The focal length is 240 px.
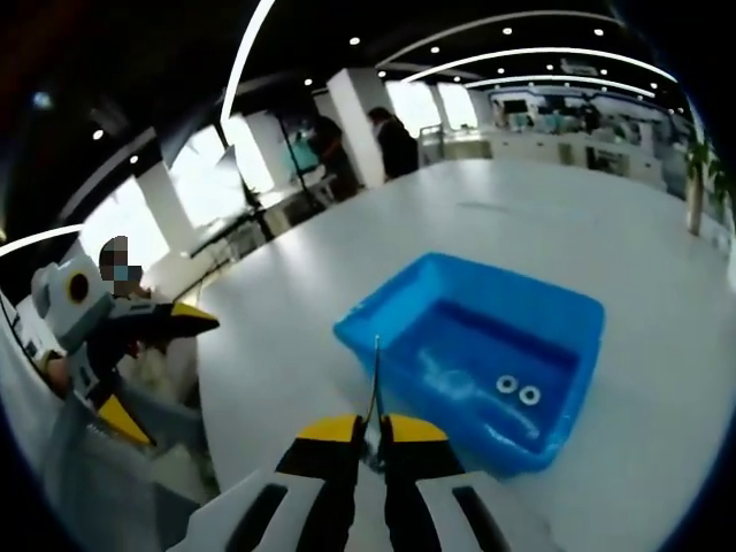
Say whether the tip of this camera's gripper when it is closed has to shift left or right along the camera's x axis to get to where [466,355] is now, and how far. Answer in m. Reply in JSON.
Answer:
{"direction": "right", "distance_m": 0.074}

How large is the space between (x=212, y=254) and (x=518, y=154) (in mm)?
4381

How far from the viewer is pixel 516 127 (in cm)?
342.2

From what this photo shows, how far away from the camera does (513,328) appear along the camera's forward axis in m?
0.179

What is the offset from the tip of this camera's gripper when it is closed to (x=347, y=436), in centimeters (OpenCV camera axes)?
(-1.2, -1.1, -4.8)

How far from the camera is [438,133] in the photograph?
4.973 feet

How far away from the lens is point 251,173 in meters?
3.328

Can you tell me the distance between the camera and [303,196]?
1857 millimetres

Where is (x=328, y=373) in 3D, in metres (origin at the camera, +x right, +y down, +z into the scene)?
(-0.040, 0.074, 0.221)

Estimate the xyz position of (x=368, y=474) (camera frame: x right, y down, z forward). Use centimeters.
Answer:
(-0.2, 12.2, 13.4)

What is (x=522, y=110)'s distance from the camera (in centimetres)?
309.8

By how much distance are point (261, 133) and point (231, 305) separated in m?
4.158

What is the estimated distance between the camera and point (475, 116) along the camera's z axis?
448.1cm

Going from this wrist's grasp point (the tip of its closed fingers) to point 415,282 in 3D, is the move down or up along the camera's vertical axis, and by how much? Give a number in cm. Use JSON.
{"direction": "up", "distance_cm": 7.3}

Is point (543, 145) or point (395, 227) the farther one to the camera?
point (543, 145)

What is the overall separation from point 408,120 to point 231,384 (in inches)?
204.79

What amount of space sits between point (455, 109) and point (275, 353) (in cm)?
637.7

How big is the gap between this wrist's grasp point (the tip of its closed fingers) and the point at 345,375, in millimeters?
93

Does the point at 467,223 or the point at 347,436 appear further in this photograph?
the point at 467,223

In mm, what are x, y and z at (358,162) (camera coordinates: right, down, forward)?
(-219, -2273, 3755)

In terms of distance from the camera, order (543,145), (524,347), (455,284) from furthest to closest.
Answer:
(543,145) → (455,284) → (524,347)

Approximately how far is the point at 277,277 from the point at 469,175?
65.2 cm

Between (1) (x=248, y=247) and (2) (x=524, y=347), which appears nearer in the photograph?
(2) (x=524, y=347)

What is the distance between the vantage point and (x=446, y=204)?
499 mm

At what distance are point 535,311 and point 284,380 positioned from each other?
0.781 ft

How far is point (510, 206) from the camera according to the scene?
0.401 metres

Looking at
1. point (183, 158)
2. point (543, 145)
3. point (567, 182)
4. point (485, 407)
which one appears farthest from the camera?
point (183, 158)
